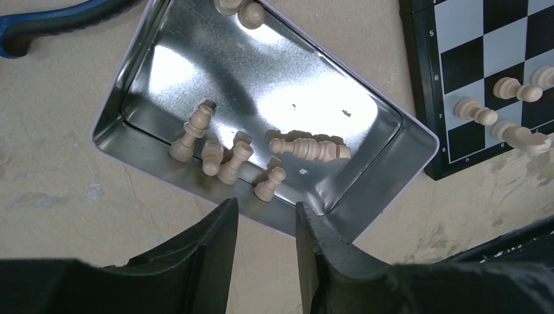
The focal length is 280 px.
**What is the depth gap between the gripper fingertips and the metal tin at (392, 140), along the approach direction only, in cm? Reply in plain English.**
The along-axis distance from the fingertips to the metal tin at (392, 140) works out to 8.6 centimeters.

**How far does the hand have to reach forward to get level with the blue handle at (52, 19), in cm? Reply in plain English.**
The blue handle at (52, 19) lies ahead of the gripper tips, along the gripper axis, by 7.2 centimeters.

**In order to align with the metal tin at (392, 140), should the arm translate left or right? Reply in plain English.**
From the hand's current position, the metal tin at (392, 140) is to the right.

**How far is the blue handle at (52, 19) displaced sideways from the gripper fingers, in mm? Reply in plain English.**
In the left-right direction, the blue handle at (52, 19) is displaced from the claw by 114 millimeters left.

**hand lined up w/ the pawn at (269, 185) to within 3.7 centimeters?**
no

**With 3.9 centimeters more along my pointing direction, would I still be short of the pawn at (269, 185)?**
yes

